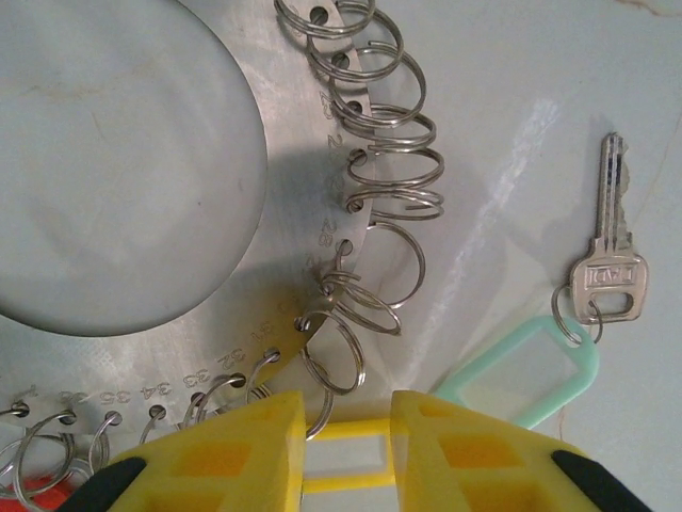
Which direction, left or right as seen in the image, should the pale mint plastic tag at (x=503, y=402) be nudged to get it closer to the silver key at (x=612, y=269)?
right

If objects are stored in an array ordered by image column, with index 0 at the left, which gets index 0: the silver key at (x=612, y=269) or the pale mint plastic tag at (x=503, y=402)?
the pale mint plastic tag

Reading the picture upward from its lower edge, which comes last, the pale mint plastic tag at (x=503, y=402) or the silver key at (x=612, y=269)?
the silver key

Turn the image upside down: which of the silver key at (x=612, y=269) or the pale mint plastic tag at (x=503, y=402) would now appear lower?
the silver key

